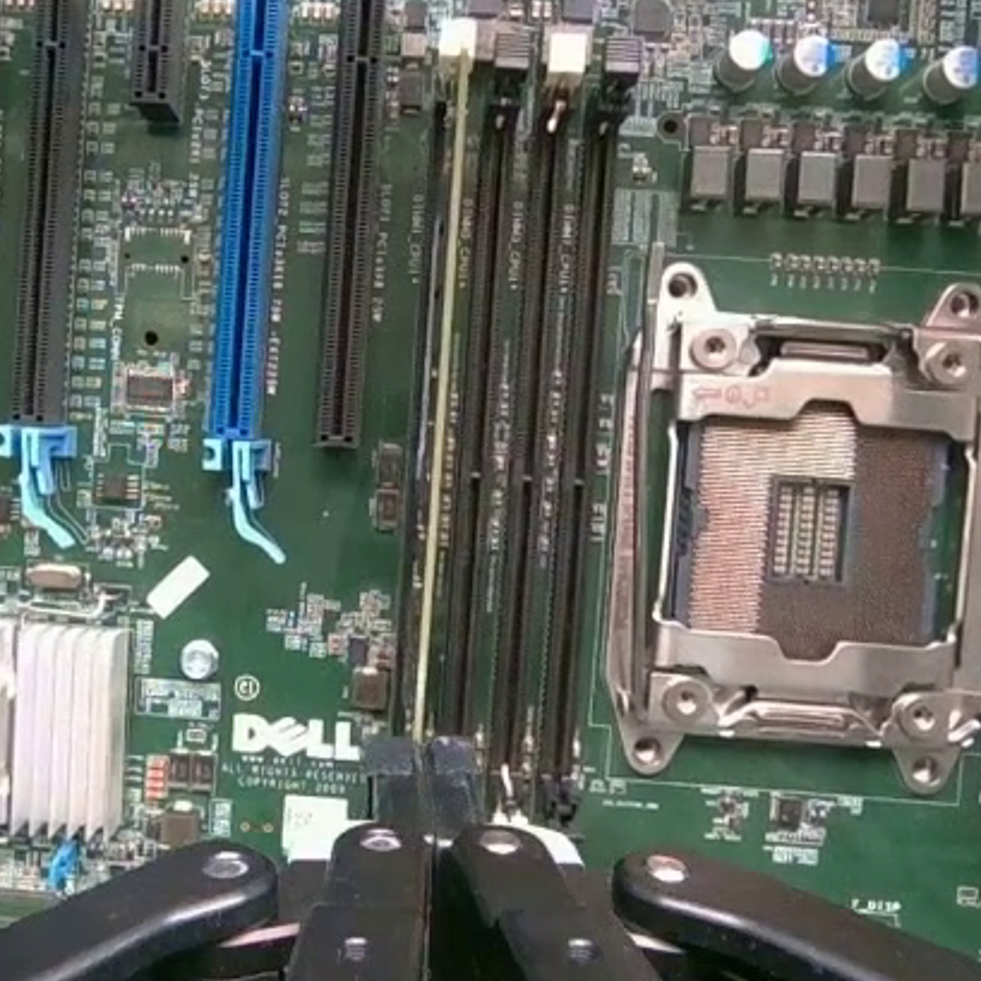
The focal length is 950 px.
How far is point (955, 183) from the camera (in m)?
0.184
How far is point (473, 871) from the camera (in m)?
0.102
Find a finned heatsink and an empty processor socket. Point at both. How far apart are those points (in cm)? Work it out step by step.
Finned heatsink: pixel (13, 718), depth ≈ 19.1 cm
Empty processor socket: pixel (811, 509), depth ≈ 18.9 cm
Offset across the image ≈ 16.7 cm
Depth offset = 19.1 − 18.9 = 0.2 cm
Distance = √(offset across the image² + depth offset²) = √(16.7² + 0.2²) = 16.7 cm
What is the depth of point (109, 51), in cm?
19.5
